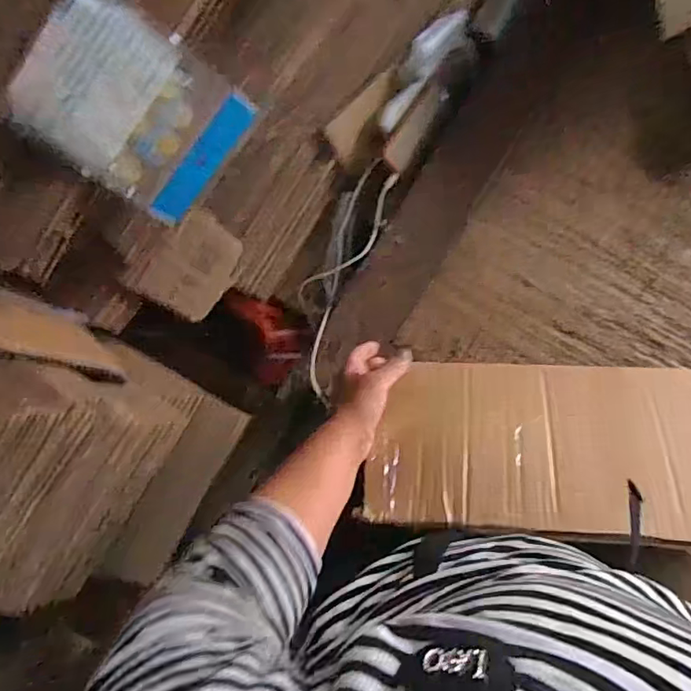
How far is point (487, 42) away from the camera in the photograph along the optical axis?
2.034 ft

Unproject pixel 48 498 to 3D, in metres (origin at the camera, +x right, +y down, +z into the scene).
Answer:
(-0.295, 0.154, 0.558)

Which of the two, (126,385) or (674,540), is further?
(126,385)

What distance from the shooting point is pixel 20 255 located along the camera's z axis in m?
0.511

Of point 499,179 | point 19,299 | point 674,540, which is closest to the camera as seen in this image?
point 674,540

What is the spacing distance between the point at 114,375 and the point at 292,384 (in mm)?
275

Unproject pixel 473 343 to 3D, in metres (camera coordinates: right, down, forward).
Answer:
(0.163, -0.003, 0.652)

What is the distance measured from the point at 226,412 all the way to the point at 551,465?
1.330ft

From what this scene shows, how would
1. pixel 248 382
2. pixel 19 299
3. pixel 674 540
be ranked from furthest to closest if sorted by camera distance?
pixel 248 382 > pixel 19 299 > pixel 674 540

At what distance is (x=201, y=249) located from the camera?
646 millimetres

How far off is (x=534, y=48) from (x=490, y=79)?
5.9cm

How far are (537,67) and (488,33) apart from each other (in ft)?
0.230

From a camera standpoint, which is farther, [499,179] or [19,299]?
[499,179]

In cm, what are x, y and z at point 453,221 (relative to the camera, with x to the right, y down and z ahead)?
(13.8, -15.6, 65.9)

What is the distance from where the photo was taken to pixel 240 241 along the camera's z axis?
2.188 feet

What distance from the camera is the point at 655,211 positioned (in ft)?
2.020

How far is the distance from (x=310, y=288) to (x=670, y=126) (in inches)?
19.26

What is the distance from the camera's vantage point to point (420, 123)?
65.7 cm

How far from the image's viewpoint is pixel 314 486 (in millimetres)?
474

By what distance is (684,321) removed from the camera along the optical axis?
2.007ft

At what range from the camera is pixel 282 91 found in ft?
1.950

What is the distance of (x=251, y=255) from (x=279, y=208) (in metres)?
0.067

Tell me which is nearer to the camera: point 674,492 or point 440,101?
point 674,492
